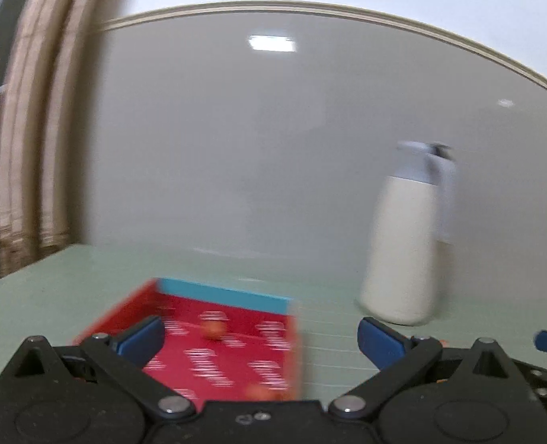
I need to know if pixel (x=433, y=214) is closer than 72 cm to the camera. Return a boolean.
true
I need to know if the small orange fruit at (x=213, y=329) is closer than 70 cm to the camera. Return a boolean.
true
I need to know if pixel (x=135, y=216) is closer than 30 cm to the camera. Return a boolean.
false
I need to know if pixel (x=272, y=377) is closer than 18 cm to the camera. Return a boolean.
false
